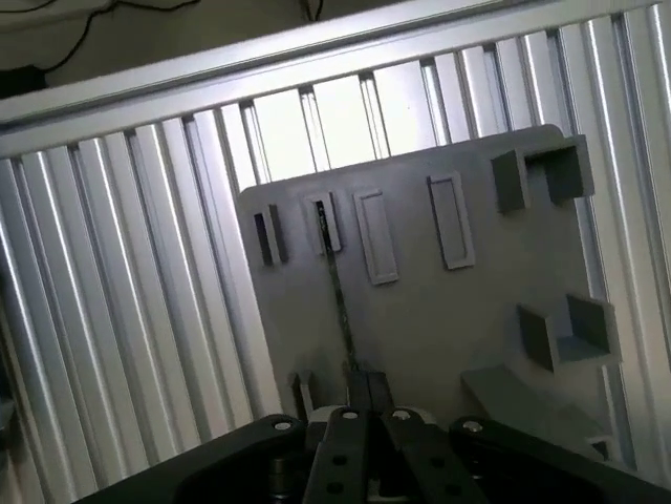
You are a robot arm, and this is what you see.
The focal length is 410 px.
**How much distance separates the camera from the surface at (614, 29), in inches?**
10.2

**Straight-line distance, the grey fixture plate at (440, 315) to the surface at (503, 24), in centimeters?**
18.8

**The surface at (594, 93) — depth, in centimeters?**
26.0

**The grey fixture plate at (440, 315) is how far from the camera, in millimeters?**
263

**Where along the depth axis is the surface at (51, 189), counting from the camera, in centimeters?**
27.5

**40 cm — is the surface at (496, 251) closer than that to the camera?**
yes

